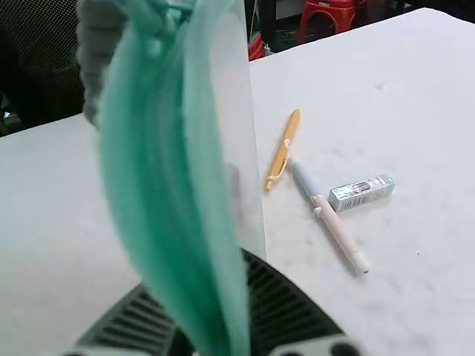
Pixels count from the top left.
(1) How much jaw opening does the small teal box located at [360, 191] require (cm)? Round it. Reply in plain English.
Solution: The physical width of the small teal box located at [360, 191] comes out to 2 cm.
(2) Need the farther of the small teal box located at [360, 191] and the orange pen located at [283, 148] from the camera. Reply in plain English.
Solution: Looking at the small teal box located at [360, 191] and the orange pen located at [283, 148], the one further back is the orange pen.
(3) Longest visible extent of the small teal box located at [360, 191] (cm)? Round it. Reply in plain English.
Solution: The longest side of the small teal box located at [360, 191] is approximately 6 cm.
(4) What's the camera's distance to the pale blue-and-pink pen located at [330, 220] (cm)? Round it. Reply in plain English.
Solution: The range from the camera to the pale blue-and-pink pen located at [330, 220] is 29 cm.
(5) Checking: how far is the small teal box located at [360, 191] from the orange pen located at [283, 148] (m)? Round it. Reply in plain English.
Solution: The small teal box located at [360, 191] and the orange pen located at [283, 148] are 0.10 m apart.
